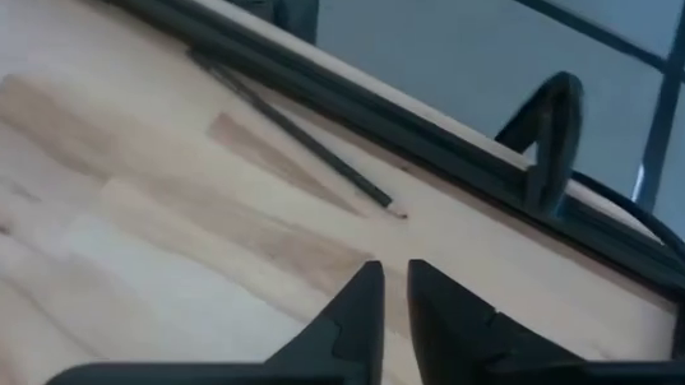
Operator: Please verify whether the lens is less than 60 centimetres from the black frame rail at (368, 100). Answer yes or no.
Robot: Yes.
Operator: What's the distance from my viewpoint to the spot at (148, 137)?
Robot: 24.0 centimetres.
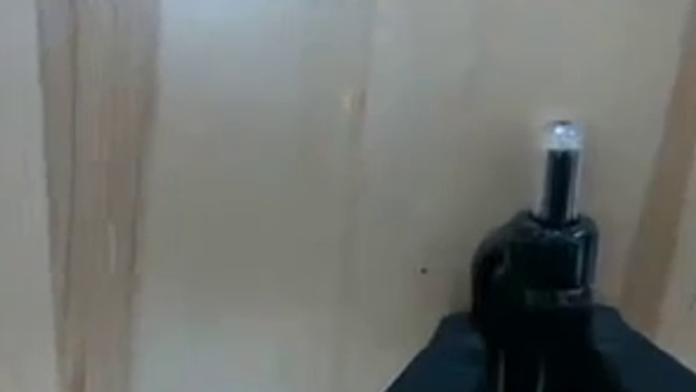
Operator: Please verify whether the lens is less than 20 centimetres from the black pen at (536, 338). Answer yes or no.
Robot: Yes.
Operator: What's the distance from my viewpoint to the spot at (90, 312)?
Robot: 11.3 centimetres.
